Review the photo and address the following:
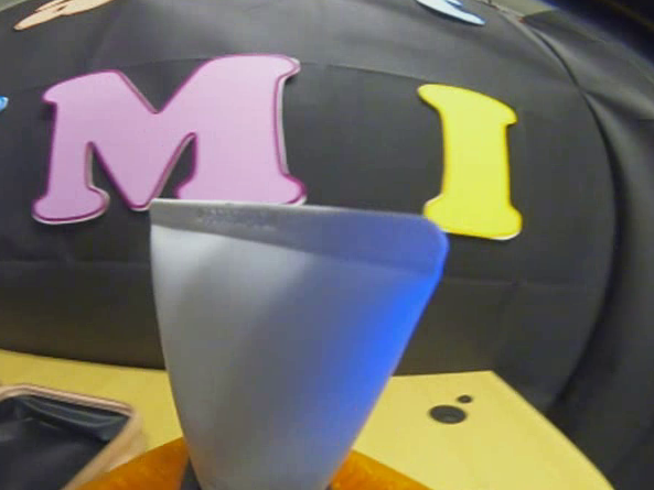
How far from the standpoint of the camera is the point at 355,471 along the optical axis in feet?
0.31

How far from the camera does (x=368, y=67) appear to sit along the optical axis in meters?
0.46

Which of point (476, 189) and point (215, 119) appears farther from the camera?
point (476, 189)

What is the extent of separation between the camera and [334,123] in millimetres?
459

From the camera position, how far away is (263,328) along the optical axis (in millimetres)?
52

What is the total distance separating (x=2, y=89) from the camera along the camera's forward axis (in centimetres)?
35.4

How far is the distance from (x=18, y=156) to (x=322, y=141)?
1.571ft

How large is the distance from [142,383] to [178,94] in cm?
49.8

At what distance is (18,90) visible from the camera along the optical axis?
0.37 m

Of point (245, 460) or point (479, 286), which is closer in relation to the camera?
point (245, 460)

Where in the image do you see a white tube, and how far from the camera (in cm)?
[283, 361], 5.3 cm

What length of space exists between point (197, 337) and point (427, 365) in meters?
0.57

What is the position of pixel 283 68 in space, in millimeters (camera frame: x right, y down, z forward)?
(-44, -287, 439)

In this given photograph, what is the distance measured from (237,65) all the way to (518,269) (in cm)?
56.1

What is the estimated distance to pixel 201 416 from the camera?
0.06m

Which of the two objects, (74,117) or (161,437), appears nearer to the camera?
(161,437)

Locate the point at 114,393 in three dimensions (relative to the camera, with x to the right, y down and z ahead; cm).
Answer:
(-31.1, 24.4, 40.2)

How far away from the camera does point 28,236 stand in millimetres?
407
